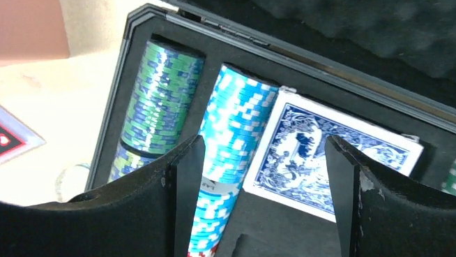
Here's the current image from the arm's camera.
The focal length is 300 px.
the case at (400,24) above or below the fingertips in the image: above
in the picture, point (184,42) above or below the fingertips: above
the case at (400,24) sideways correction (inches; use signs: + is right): 2.9
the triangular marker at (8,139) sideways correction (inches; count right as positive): -9.4
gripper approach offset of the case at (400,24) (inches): 2.3
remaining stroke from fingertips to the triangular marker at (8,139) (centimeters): 7.0
